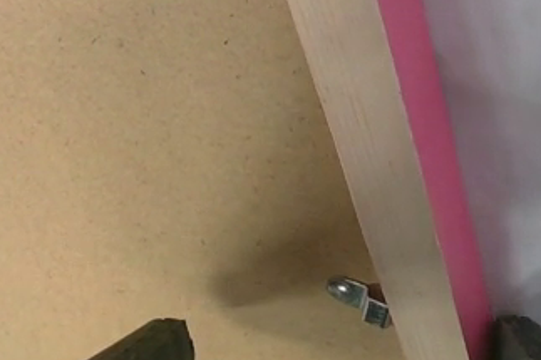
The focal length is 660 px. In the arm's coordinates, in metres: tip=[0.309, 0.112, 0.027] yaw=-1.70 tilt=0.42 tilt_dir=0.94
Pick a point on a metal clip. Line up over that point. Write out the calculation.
Metal clip: at (352, 292)
Going straight down, the gripper lands at: (349, 313)
Error right in the picture ≈ 0.000 m
Error up in the picture ≈ 0.007 m
Picture right, in the arm's axes = (cos(yaw), sin(yaw)) = (cos(-1.70), sin(-1.70)) = (-0.129, -0.992)
Picture up, in the arm's axes = (-sin(yaw), cos(yaw)) = (0.992, -0.129)
Move = error right * picture right + error up * picture up = 0.000 * (-0.129, -0.992) + 0.007 * (0.992, -0.129) = (0.007, -0.001) m
Goal = tip + move = (0.309, 0.112) + (0.007, -0.001) = (0.316, 0.111) m
Length of the move = sqrt(0.007^2 + (-0.001)^2) = 0.007 m
Lined up already (within 0.02 m)? 0.007 < 0.02, so yes
